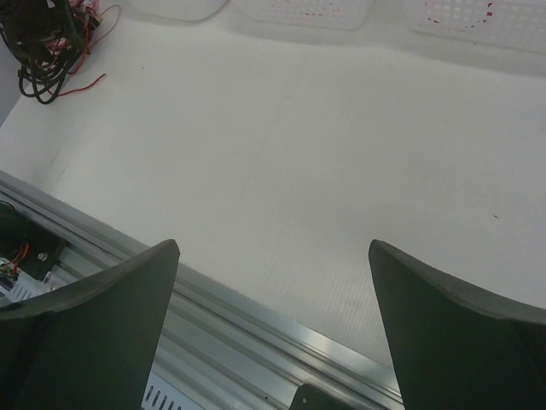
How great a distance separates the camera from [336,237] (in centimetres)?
38.3

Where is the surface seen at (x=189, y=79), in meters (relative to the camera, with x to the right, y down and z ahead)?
(-0.138, -0.212, 0.544)

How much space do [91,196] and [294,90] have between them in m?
0.359

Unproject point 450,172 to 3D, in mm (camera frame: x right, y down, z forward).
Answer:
(195, -40, 365)

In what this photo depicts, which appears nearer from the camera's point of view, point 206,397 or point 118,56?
point 206,397

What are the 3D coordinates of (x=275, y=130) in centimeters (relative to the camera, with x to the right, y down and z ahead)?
(0.2, -10.8, 45.7)

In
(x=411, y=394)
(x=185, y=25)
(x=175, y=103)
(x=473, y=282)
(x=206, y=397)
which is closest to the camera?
(x=411, y=394)

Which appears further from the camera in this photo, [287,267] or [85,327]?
[287,267]

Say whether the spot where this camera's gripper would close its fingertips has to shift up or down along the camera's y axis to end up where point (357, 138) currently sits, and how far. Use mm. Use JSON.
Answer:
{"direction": "up", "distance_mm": 105}

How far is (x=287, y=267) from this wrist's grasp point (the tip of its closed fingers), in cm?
24.6

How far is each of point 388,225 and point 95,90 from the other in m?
0.574

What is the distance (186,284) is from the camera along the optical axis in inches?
16.77

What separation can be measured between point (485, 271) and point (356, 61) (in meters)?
0.307

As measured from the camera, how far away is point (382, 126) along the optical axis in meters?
0.408

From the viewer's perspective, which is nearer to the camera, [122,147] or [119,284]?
[119,284]

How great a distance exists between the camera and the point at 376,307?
345mm

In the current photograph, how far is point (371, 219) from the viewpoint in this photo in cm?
37.7

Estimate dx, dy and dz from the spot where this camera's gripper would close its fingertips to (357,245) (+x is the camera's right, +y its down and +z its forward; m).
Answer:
(0.094, 0.023, 0.223)

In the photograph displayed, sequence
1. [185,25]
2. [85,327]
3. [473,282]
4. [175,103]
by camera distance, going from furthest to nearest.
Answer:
[185,25], [175,103], [473,282], [85,327]

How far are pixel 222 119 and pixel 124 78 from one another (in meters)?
0.245

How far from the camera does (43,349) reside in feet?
0.213

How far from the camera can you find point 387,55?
1.439 ft

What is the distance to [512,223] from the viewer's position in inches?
12.99

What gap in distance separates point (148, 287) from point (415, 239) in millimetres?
308

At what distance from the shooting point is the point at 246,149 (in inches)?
18.20

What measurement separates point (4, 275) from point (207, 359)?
396 mm

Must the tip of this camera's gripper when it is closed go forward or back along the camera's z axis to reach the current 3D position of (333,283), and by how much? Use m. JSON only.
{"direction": "forward", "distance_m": 0.218}
